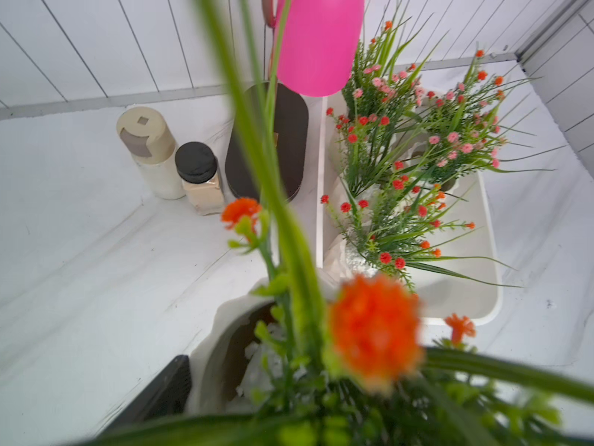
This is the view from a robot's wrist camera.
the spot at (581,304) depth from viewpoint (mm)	417
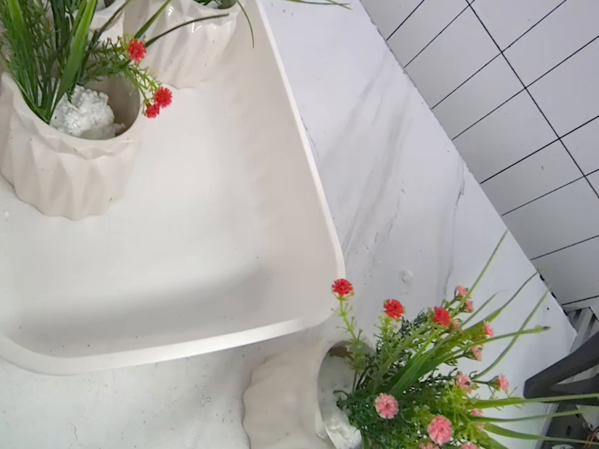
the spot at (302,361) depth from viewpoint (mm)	270
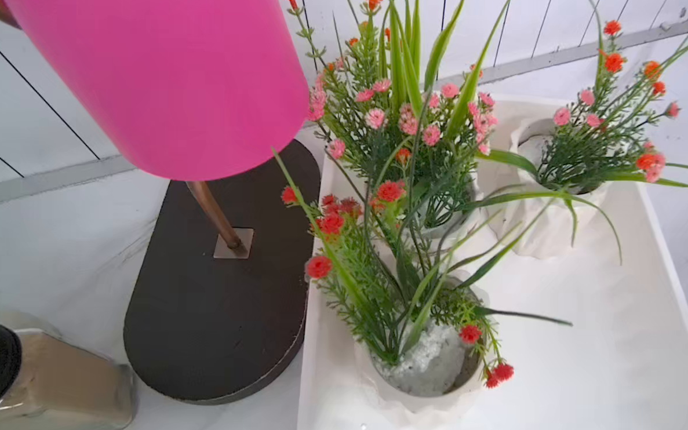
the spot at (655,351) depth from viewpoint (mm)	226
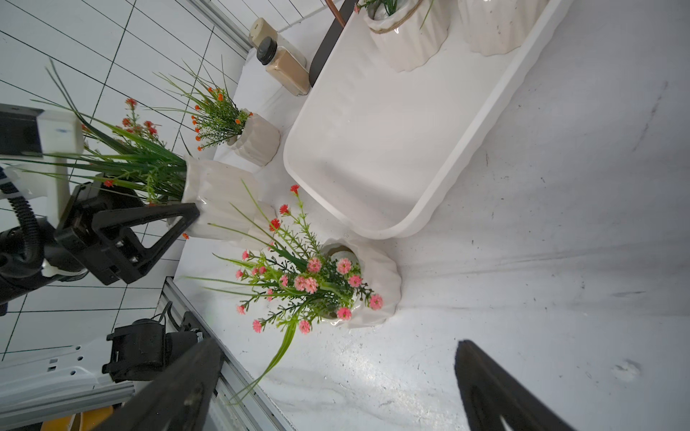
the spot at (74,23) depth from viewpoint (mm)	540
